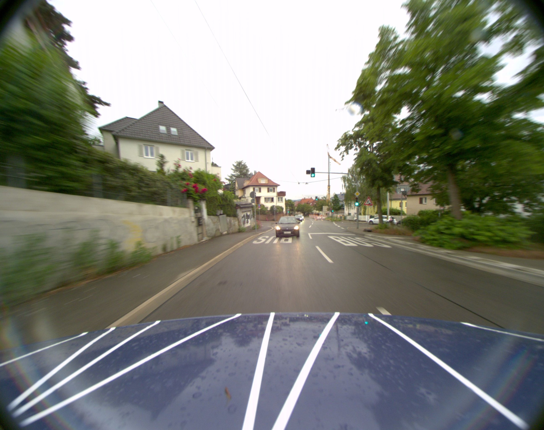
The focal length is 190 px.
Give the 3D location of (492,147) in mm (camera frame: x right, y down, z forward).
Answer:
(9135, -2901, 7940)

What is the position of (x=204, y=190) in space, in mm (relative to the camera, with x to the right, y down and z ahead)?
(-3554, -1361, 9888)

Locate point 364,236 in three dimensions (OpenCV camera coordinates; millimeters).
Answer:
(6565, 1405, 13715)

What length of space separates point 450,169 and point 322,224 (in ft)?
55.7

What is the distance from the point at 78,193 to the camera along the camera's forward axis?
14.9 ft

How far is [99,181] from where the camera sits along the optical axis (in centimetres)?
516

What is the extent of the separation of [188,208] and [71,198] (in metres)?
5.17

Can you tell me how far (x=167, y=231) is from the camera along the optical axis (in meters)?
7.75

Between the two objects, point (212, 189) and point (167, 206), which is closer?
point (167, 206)

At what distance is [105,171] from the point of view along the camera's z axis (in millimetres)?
5130

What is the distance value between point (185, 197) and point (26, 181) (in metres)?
7.13

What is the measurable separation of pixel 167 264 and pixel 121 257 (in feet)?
4.31

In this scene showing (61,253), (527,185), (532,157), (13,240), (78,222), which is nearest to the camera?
(13,240)

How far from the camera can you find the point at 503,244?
717 centimetres

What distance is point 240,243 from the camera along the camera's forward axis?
1046 cm

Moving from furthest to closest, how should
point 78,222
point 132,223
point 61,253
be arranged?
point 132,223, point 78,222, point 61,253

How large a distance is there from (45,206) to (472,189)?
19.4 metres

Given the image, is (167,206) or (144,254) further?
(167,206)

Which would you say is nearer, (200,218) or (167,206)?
(167,206)

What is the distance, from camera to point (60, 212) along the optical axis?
412 centimetres

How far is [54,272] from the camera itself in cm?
382

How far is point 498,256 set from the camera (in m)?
6.53

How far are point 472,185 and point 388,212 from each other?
21.0 metres
